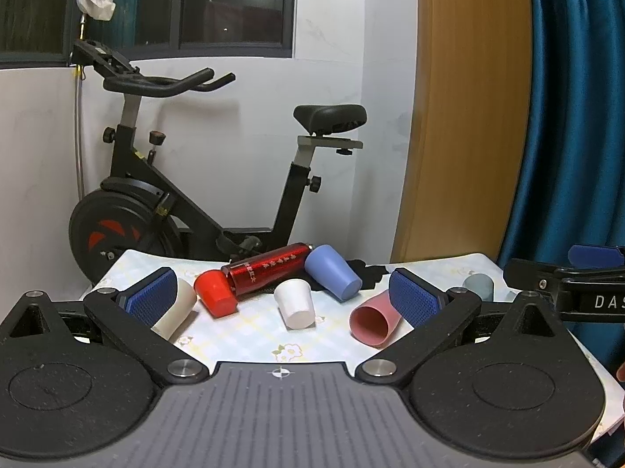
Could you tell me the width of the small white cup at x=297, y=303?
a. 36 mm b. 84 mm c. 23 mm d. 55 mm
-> d. 55 mm
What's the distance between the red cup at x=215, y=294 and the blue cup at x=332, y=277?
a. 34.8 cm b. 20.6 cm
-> b. 20.6 cm
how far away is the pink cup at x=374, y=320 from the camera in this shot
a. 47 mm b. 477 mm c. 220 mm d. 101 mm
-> b. 477 mm
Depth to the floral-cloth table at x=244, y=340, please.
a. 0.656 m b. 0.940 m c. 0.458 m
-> c. 0.458 m
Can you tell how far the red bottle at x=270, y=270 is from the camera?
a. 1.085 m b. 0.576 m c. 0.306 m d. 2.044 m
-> b. 0.576 m
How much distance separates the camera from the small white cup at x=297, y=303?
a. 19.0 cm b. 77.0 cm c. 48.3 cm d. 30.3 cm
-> c. 48.3 cm
